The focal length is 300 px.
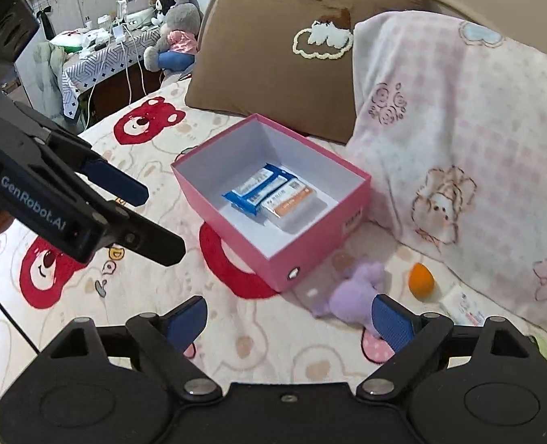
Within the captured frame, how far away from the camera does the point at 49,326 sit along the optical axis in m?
0.42

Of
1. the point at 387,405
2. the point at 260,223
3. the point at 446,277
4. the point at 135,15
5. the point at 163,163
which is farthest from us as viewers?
the point at 135,15

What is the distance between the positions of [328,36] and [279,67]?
138mm

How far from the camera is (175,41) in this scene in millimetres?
1087

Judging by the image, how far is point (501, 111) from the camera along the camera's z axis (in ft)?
0.99

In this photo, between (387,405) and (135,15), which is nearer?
(387,405)

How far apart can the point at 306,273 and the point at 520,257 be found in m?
0.32

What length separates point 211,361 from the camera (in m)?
0.37

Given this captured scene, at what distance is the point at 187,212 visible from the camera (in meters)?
0.56

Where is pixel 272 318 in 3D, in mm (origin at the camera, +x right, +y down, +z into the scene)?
(-2, 135, 410)

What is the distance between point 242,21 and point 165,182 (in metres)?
0.46

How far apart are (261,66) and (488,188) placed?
536mm

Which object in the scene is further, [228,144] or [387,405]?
[228,144]

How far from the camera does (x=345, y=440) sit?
4.4 cm

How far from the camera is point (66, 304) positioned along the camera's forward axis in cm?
44.8

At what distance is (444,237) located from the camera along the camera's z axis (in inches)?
15.33

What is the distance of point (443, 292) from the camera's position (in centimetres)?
38.8

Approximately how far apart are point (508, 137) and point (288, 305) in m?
0.40

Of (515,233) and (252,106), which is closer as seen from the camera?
(515,233)

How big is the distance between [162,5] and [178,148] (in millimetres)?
1062

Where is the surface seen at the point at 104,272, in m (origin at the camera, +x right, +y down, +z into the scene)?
(-0.311, 0.091, 0.484)

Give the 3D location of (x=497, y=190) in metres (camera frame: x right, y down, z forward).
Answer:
(0.306, -0.046, 0.329)

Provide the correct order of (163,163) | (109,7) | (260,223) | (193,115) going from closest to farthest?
(260,223), (163,163), (193,115), (109,7)
